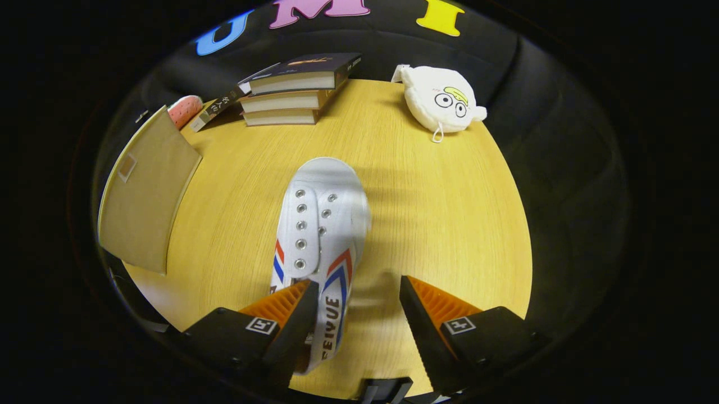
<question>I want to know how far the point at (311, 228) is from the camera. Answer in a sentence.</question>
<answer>The z-distance from the camera to the point at (311, 228) is 14.9 cm.</answer>
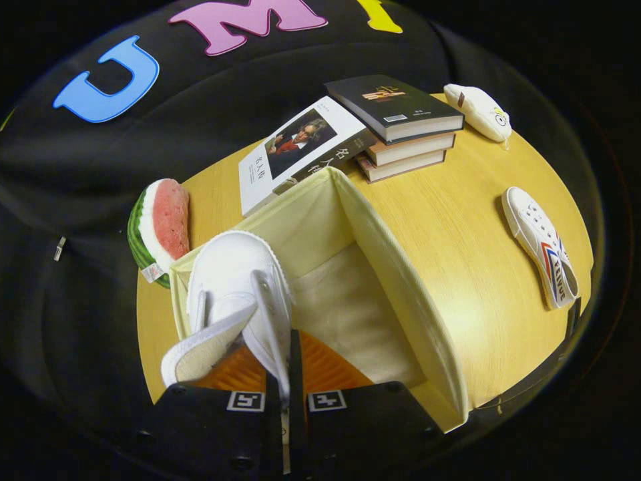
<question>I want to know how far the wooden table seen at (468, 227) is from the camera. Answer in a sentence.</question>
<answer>The z-distance from the camera to the wooden table seen at (468, 227) is 29.8 cm.</answer>
